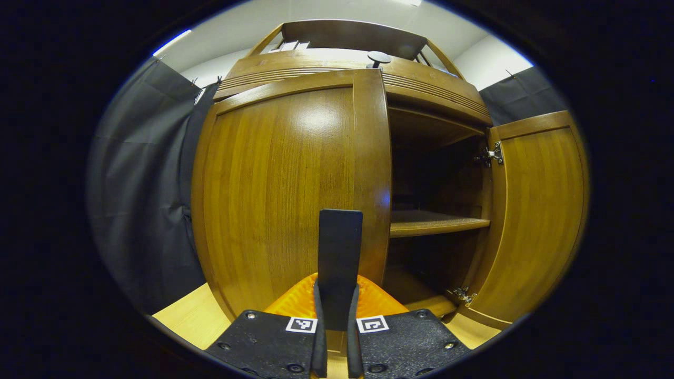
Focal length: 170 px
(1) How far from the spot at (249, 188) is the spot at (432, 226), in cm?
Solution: ~27 centimeters
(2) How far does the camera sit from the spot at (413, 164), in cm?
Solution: ~57 centimeters
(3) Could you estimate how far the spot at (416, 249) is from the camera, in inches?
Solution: ~22 inches
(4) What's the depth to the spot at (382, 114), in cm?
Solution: ~15 centimeters
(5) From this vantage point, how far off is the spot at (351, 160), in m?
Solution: ~0.16 meters
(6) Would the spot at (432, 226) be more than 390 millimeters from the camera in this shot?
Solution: no
